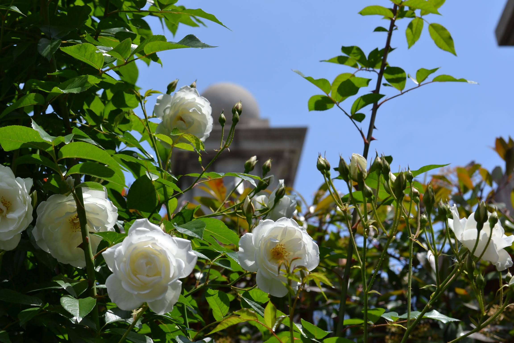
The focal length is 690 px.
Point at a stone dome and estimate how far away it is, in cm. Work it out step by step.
Location: (228, 101)
Endpoints: (206, 88), (267, 123)
Span in the image = sqrt((267 - 206)^2 + (123 - 88)^2) = 70 px
True span ≈ 42.0 cm
Distance = focal length * true span / span in the image = 690 * 42.0 / 70 = 414.0 cm
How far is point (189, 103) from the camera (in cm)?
146.7
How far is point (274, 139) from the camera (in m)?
3.640
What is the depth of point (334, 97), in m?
1.574
